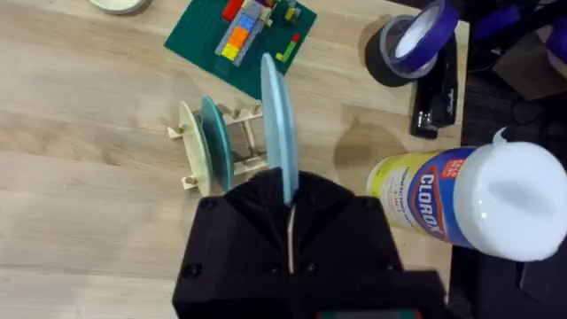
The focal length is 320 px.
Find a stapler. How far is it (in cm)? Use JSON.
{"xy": [434, 98], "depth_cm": 47.9}
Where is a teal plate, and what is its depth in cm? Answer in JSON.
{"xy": [214, 140], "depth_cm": 35.3}
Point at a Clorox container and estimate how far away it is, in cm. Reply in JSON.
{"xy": [461, 204], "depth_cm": 29.6}
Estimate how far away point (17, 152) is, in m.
0.391
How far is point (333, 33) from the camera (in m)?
0.494
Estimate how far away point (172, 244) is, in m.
0.421
